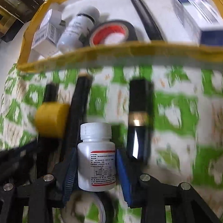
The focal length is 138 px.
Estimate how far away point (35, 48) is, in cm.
17.7
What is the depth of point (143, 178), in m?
0.074
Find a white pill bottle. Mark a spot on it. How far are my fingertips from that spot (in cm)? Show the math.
Where the fingertips would meet: pixel (98, 153), depth ~ 12.9 cm
White pill bottle: pixel (97, 157), depth ~ 10.2 cm
Forward = object depth - fingertip depth = 10.2 - 12.9 = -2.7 cm
Right of the fingertips ~ -0.1 cm
Down from the fingertips ~ -0.4 cm
Straight-line distance = sqrt(forward**2 + right**2 + down**2) = sqrt((-2.7)**2 + (-0.1)**2 + (-0.4)**2) = 2.7 cm
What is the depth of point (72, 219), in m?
0.122
